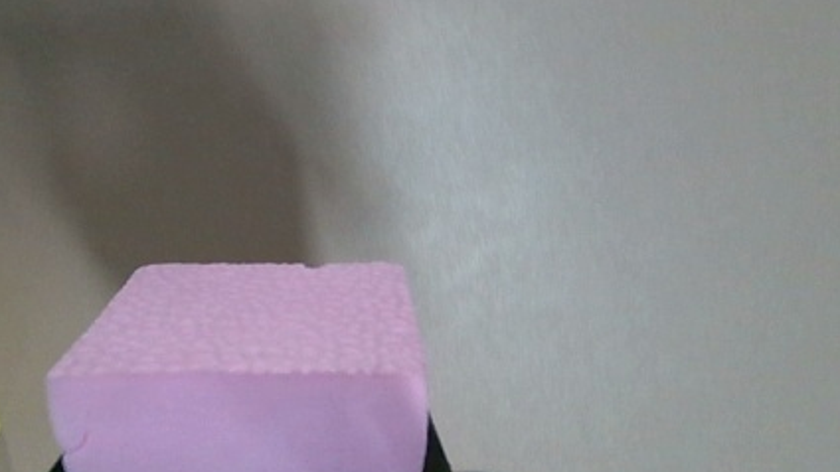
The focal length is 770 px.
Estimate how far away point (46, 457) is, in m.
0.26
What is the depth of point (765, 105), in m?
0.24
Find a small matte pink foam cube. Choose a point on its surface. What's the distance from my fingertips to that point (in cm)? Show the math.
Where the fingertips would meet: pixel (262, 427), depth: about 16.4 cm
Small matte pink foam cube: pixel (240, 403), depth: about 11.5 cm
Ahead = object depth - fingertip depth = 11.5 - 16.4 = -4.9 cm
Right of the fingertips: about 0.0 cm
Down from the fingertips: about -2.1 cm
Distance = sqrt(ahead^2 + right^2 + down^2) = sqrt((-4.9)^2 + 0.0^2 + (-2.1)^2) = 5.3 cm
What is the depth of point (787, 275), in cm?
25.2
